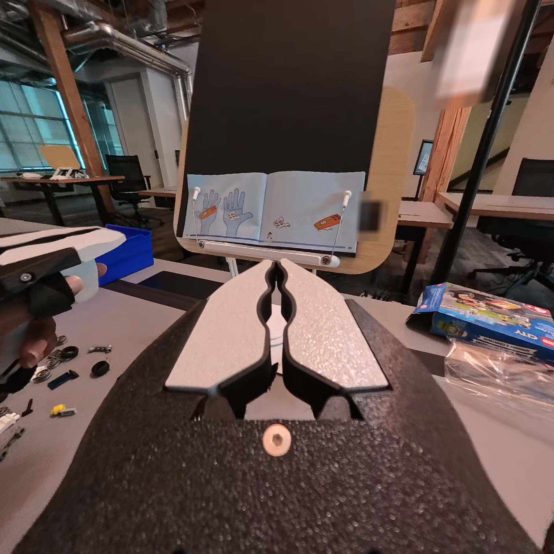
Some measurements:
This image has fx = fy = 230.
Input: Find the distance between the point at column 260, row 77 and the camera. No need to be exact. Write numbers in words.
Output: thirteen inches
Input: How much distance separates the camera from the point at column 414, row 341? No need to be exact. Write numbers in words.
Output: sixteen inches
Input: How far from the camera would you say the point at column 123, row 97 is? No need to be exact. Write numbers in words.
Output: one hundred eighty-one inches
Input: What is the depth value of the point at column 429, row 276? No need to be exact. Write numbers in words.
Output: eighty-five inches
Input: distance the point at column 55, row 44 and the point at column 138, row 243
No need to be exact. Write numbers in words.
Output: one hundred eighty-three inches
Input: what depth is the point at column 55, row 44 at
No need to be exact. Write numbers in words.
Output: one hundred twenty-two inches
